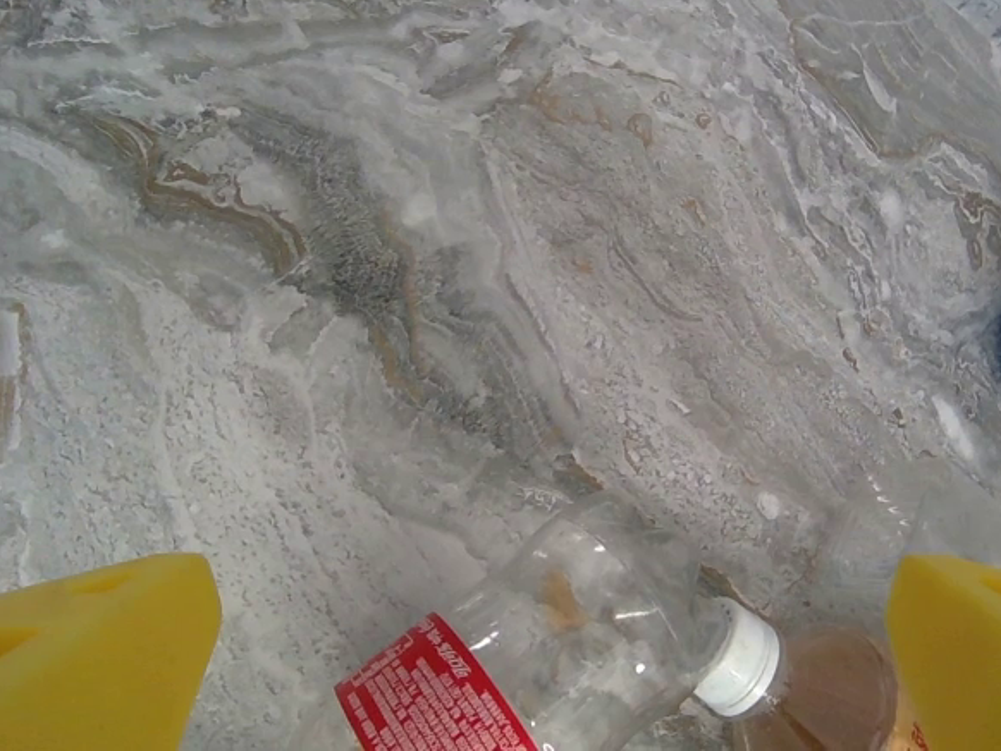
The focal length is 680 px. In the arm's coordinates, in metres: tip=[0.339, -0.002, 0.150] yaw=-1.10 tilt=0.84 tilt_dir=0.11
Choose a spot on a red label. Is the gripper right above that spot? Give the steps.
Red label: pixel (423, 695)
Where the gripper would land: (395, 577)
Offset right in the picture ≈ 0.000 m
Offset up in the picture ≈ -0.026 m
Picture right, in the arm's axes = (cos(yaw), sin(yaw)) = (cos(-1.10), sin(-1.10)) = (0.454, -0.891)
Picture up, in the arm's axes = (-sin(yaw), cos(yaw)) = (0.891, 0.454)
Move = offset right × picture right + offset up × picture up = 0.000 × (0.454, -0.891) + (-0.026) × (0.891, 0.454) = (-0.023, -0.012) m
Goal = tip + move = (0.339, -0.002) + (-0.023, -0.012) = (0.316, -0.014) m
Distance to move = √((-0.023)² + (-0.012)²) = 0.026 m
Lined up (within 0.02 m)? 0.026 ≥ 0.02, so no
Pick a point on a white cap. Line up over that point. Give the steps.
White cap: pixel (742, 672)
Where the gripper would land: (395, 577)
Offset right in the picture ≈ 0.094 m
Offset up in the picture ≈ -0.027 m
Picture right, in the arm's axes = (cos(yaw), sin(yaw)) = (cos(-1.10), sin(-1.10)) = (0.454, -0.891)
Picture up, in the arm's axes = (-sin(yaw), cos(yaw)) = (0.891, 0.454)
Move = offset right × picture right + offset up × picture up = 0.094 × (0.454, -0.891) + (-0.027) × (0.891, 0.454) = (0.019, -0.096) m
Goal = tip + move = (0.339, -0.002) + (0.019, -0.096) = (0.358, -0.098) m
Distance to move = √(0.019² + (-0.096)²) = 0.098 m
Lined up before the move (within 0.02 m)? 0.098 ≥ 0.02, so no
